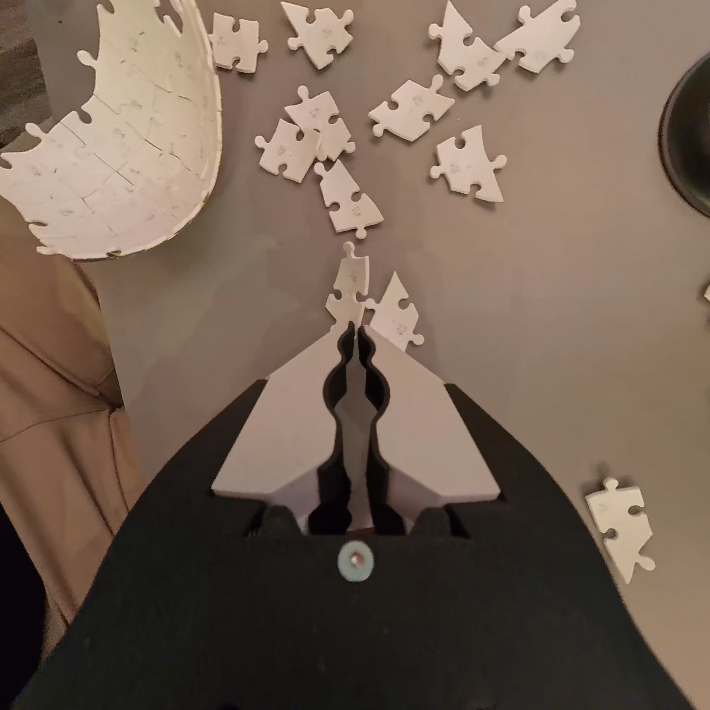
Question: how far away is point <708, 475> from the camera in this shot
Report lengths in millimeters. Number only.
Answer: 140

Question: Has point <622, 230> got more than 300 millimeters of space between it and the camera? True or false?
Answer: False.

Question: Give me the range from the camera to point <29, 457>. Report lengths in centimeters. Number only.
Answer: 21.1

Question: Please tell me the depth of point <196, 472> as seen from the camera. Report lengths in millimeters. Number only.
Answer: 67

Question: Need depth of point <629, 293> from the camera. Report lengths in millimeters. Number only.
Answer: 145

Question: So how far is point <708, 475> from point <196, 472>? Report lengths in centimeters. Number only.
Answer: 21.5

